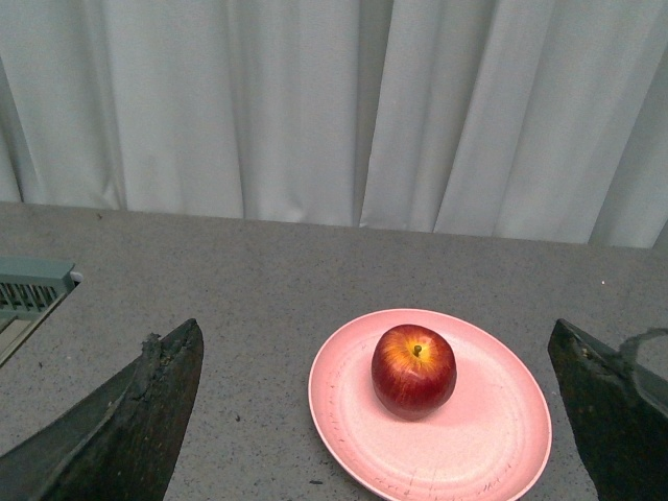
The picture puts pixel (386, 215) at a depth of 0.709 meters.
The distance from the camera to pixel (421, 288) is 0.583 meters.
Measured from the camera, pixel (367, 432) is 0.380 meters away.
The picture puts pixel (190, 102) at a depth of 0.621 meters.
